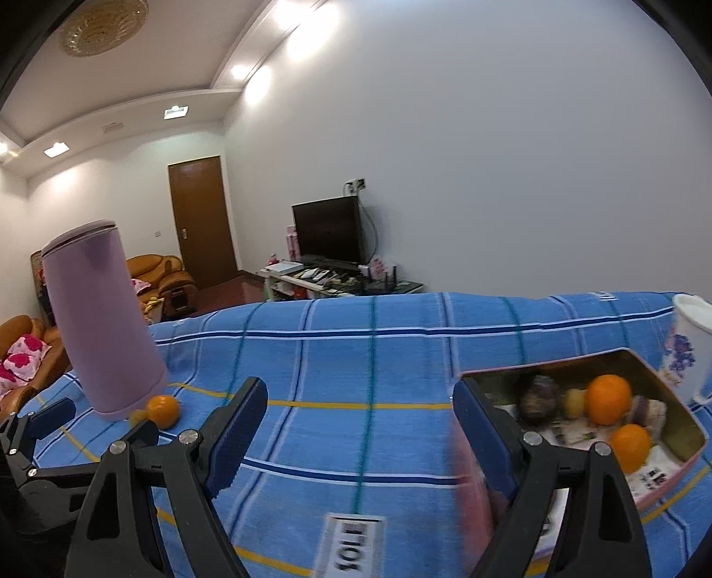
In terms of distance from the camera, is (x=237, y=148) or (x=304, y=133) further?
(x=237, y=148)

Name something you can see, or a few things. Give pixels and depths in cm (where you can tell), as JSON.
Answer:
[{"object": "dark fruit", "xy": [539, 399], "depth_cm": 16.6}, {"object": "small yellow fruit", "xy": [575, 401], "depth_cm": 16.0}, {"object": "purple kettle", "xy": [105, 320]}, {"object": "open pink tin box", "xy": [548, 367], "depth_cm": 18.5}]

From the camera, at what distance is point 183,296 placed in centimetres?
277.6

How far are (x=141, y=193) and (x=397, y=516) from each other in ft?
15.122

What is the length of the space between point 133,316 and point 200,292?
4066 mm

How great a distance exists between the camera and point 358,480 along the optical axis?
159 mm

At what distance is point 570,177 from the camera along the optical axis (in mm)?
788

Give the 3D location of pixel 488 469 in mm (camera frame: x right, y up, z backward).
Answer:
(45, -61, -71)

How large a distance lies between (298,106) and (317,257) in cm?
137.7

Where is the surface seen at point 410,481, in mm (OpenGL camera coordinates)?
(38, -133, -154)

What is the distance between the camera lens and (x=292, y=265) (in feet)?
7.354

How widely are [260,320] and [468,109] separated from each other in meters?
1.322

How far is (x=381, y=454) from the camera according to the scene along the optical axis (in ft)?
0.592

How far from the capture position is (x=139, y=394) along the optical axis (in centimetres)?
23.8

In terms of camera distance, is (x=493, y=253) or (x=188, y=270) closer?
(x=493, y=253)

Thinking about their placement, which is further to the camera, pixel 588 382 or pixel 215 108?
pixel 215 108

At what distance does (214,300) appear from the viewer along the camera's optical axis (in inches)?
129.24

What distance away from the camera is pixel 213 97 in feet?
8.889
